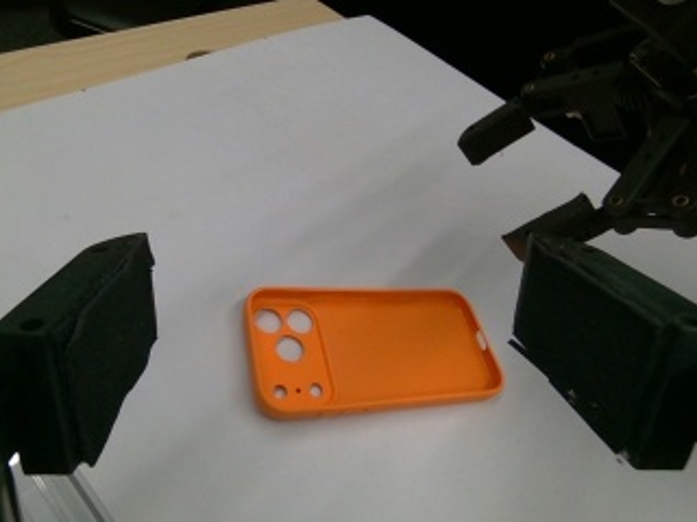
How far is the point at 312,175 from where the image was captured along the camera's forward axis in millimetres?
372

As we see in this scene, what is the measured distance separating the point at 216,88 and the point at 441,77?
0.899ft

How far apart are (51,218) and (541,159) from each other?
45.1 cm

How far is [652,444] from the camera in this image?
76 mm

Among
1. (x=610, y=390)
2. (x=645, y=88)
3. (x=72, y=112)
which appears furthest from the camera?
(x=72, y=112)

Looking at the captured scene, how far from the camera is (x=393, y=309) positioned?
0.31 meters

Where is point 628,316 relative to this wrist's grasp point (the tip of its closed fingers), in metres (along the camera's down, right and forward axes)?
(0.007, 0.044, -0.034)

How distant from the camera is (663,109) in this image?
21.5 centimetres

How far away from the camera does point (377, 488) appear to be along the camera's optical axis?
236 mm

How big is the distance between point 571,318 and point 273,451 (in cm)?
18.0

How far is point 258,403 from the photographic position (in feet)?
0.79

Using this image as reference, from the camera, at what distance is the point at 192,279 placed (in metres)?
0.28

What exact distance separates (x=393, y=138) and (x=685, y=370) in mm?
391

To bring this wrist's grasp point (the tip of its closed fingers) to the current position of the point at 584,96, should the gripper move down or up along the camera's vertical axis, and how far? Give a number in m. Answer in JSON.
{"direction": "up", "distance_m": 0.088}

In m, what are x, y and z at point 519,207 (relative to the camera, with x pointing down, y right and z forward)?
(-0.048, 0.151, 0.436)

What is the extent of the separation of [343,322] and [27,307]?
8.96 inches

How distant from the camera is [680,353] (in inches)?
2.82

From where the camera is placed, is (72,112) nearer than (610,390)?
No

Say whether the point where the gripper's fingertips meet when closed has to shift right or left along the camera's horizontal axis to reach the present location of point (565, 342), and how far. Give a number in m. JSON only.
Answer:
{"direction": "right", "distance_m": 0.040}

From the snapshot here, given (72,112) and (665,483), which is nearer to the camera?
(665,483)

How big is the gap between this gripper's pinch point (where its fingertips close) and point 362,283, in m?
0.21

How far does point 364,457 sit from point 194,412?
0.293ft

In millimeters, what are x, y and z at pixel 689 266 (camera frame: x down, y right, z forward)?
(5, 313, 463)

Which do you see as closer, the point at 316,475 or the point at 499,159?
the point at 316,475

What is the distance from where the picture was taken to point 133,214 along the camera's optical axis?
29.0 cm

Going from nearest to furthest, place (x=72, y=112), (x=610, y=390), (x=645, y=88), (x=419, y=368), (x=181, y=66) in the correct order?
(x=610, y=390) < (x=645, y=88) < (x=419, y=368) < (x=72, y=112) < (x=181, y=66)

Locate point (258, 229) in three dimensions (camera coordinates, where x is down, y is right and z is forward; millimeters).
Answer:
(-21, -62, 317)
